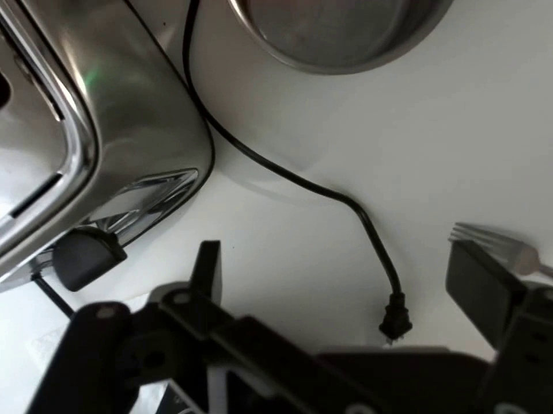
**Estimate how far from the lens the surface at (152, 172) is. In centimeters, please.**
22.5 centimeters.

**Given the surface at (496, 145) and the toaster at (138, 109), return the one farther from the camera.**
The surface at (496, 145).

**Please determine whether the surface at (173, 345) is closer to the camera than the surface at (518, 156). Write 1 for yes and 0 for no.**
1

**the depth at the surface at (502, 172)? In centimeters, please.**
35.7 centimeters.

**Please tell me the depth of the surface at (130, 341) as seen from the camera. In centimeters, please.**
10.4 centimeters.

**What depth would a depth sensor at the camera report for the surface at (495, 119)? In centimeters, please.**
35.3 centimeters.

